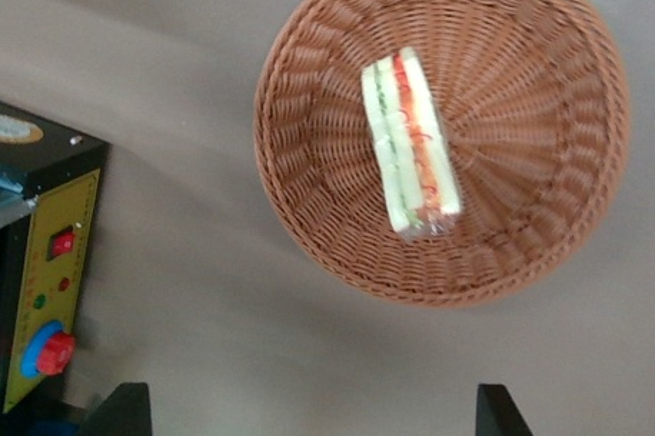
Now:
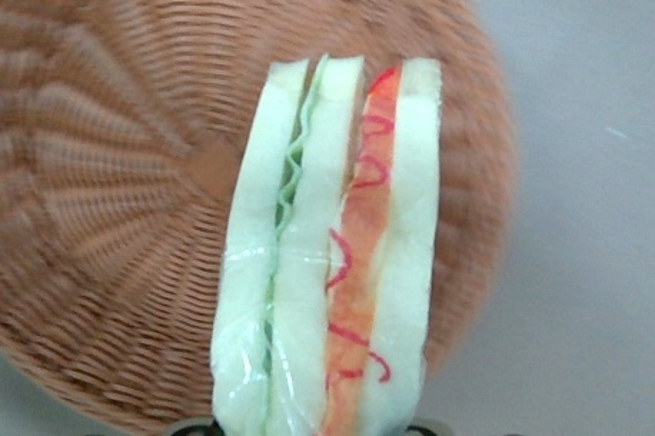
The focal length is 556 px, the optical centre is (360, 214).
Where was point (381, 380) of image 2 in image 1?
moved
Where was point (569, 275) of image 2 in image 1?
out of view
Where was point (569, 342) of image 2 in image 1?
out of view
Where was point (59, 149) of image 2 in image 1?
[329, 149]
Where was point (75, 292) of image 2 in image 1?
[358, 234]
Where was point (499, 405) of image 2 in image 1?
[647, 236]
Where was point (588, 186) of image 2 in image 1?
out of view
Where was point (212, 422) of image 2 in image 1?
on the gripper
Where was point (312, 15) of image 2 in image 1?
[469, 21]
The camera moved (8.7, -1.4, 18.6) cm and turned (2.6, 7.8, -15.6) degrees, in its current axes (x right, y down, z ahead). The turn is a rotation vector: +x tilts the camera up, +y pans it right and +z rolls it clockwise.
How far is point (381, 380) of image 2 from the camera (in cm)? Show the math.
In image 1: it moved, so can't triangulate
Depth ≈ 11.7 cm
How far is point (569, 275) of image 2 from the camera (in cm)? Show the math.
In image 1: out of view, so can't triangulate
Depth ≈ 31.5 cm
